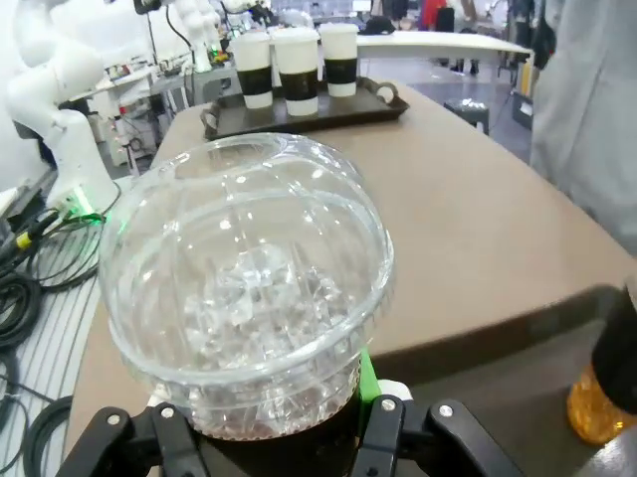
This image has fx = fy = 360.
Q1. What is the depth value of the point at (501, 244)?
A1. The point at (501, 244) sits about 34.4 cm away.

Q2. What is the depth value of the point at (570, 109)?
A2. The point at (570, 109) sits about 38.8 cm away.

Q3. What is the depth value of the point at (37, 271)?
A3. The point at (37, 271) sits about 60.7 cm away.

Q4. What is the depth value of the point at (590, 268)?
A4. The point at (590, 268) sits about 30.0 cm away.

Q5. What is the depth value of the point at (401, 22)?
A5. The point at (401, 22) sits about 557.2 cm away.

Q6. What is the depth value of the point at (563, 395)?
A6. The point at (563, 395) sits about 20.3 cm away.

